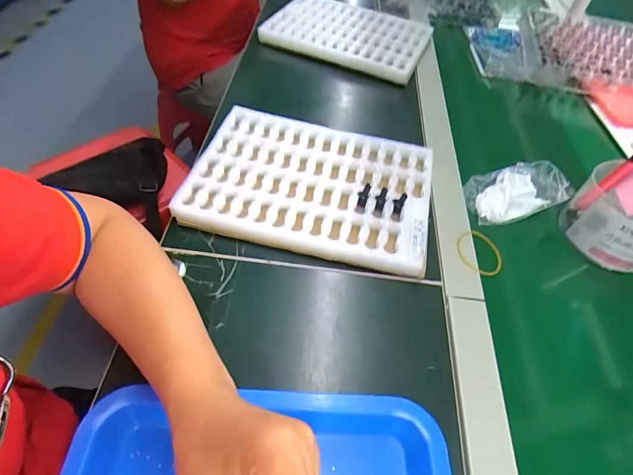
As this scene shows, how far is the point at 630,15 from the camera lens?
0.758m

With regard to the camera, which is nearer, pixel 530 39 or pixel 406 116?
pixel 406 116

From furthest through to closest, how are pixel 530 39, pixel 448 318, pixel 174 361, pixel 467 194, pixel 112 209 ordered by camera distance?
pixel 530 39 > pixel 467 194 > pixel 448 318 > pixel 112 209 > pixel 174 361

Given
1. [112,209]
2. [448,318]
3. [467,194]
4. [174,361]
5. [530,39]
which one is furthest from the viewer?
[530,39]

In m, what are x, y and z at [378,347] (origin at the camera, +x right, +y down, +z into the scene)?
(0.057, 0.103, 0.347)

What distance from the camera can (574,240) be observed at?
17.18 inches

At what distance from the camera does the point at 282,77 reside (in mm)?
716

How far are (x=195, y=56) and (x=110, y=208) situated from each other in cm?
71.1

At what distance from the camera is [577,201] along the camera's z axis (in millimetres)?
432

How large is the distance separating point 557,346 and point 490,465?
0.510 metres

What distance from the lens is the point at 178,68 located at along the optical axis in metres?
0.929

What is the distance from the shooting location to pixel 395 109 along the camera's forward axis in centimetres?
63.3

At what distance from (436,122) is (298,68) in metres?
0.269

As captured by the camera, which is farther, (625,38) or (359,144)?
(625,38)

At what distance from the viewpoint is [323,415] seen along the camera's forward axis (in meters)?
0.282

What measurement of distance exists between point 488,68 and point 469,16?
18.4cm

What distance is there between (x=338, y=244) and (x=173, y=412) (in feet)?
0.712

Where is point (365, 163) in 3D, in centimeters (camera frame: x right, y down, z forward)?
(6.0, -9.0, 45.4)

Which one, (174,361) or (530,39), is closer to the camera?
(174,361)

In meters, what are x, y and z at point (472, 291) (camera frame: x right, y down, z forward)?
(0.162, 0.056, 0.388)

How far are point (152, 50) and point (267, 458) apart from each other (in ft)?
3.597

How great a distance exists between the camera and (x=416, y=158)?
18.35 inches

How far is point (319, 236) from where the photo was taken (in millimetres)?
388
